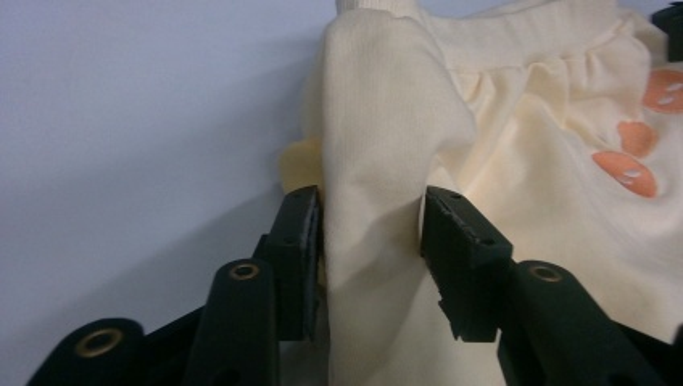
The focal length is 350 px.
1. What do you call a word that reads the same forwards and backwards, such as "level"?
A palindrome
2. Please tell me the depth of the fabric at x=379, y=184 as seen from the camera.
Roughly 9.3 cm
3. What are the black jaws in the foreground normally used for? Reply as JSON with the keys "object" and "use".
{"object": "gripper jaws", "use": "grasping and holding things"}
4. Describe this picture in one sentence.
Two black gripper fingers are on either side of a fold of cream-coloured fabric with orange printed shapes, against a plain pale background.
5. Which object, the surface at x=501, y=279 or the surface at x=203, y=256, has more distance to the camera?
The surface at x=203, y=256
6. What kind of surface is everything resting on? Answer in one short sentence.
It looks like a plain, smooth, pale surface.
7. Tell me if the surface at x=147, y=314 is nearer to the camera than 20 cm.
Yes
